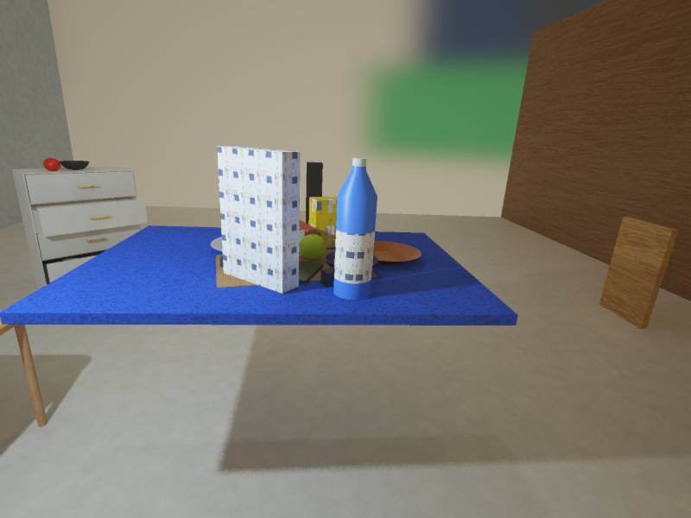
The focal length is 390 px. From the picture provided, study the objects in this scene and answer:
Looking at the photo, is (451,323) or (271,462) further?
(271,462)

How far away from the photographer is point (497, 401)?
5.578 ft

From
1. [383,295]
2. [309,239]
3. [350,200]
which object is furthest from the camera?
[309,239]

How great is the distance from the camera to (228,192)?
0.915 metres

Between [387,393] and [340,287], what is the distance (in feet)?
3.326

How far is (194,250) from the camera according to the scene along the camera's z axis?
1171 millimetres

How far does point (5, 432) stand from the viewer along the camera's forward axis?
4.585ft

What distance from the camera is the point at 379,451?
140.2 centimetres

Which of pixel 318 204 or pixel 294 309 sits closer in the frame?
pixel 294 309

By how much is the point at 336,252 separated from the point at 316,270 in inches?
6.59

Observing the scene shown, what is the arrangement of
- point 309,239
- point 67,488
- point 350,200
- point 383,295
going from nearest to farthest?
point 350,200, point 383,295, point 309,239, point 67,488

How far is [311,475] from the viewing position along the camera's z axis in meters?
1.289

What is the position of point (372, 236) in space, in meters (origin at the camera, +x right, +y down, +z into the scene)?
(0.060, -0.051, 0.857)

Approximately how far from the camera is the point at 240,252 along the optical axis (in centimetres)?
94.0

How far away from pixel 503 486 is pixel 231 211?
123.8 centimetres

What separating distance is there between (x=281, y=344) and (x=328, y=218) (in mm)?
1052

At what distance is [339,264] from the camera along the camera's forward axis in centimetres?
87.2

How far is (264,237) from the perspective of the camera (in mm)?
880

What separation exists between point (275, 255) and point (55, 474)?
1.113m

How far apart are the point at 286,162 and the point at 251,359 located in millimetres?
1358

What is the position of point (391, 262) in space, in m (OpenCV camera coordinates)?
(0.133, 0.011, 1.109)

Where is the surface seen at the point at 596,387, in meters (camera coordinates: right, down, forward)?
(1.197, 0.612, 1.840)

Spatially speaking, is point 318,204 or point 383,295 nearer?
point 383,295
